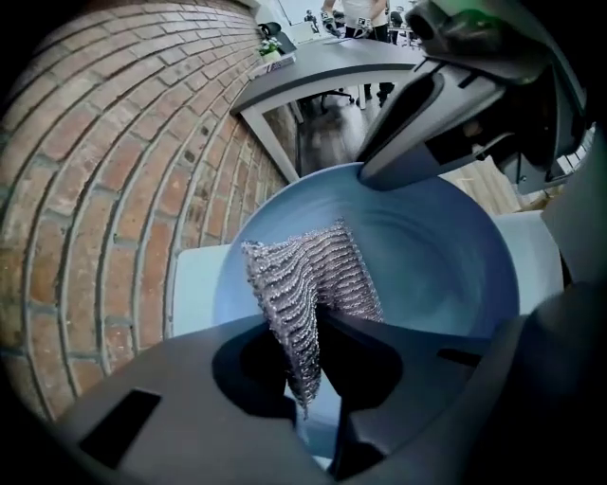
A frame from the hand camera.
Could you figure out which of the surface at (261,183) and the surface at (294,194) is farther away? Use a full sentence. From the camera's viewpoint, the farther of the surface at (261,183) and the surface at (294,194) is the surface at (261,183).
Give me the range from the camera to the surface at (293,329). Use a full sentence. The estimated depth of the surface at (293,329) from the camera is 0.073m.
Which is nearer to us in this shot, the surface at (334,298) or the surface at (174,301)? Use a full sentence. Comparing the surface at (334,298) and the surface at (174,301), the smaller distance from the camera belongs to the surface at (334,298).
